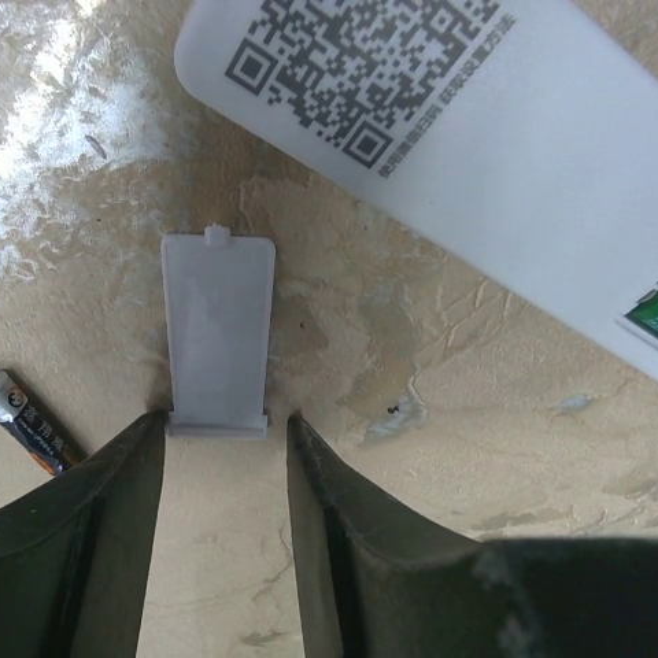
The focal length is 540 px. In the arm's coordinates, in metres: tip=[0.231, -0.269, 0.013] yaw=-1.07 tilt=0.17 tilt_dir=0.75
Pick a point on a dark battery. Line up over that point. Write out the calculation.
Dark battery: pixel (3, 398)
Spot straight below the gripper: (224, 421)
Gap right in the image ≈ -0.054 m
Gap up in the image ≈ 0.017 m
Image right, in the arm's axes = (cos(yaw), sin(yaw)) = (cos(-1.07), sin(-1.07)) = (0.480, -0.877)
Image up, in the arm's axes = (-sin(yaw), cos(yaw)) = (0.877, 0.480)
Move = gap right * image right + gap up * image up = -0.054 * (0.480, -0.877) + 0.017 * (0.877, 0.480) = (-0.011, 0.056) m
Target = tip + move = (0.231, -0.269) + (-0.011, 0.056) = (0.220, -0.213) m
Length of the move = sqrt((-0.011)^2 + 0.056^2) = 0.057 m
Lined up before moving (within 0.02 m)? 0.057 >= 0.02, so no
